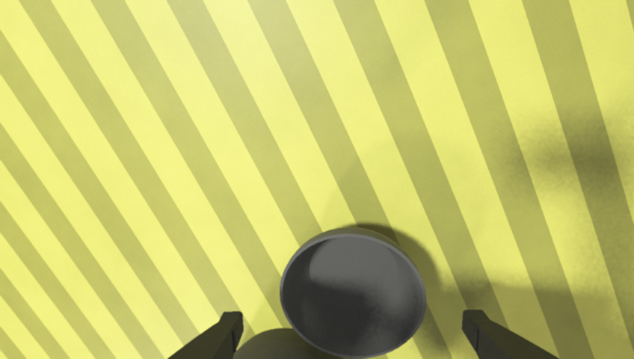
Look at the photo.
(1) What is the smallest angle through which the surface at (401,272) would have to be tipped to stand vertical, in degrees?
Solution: 41 deg
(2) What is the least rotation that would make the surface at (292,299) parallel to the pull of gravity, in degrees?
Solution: 18 deg
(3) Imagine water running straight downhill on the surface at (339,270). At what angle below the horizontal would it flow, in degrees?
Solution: 0 deg
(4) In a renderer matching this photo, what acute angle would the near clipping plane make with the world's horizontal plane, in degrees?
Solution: 20 deg
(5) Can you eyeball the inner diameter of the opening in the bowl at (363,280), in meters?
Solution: 0.080 m
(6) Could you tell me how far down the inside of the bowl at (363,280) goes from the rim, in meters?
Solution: 0.027 m
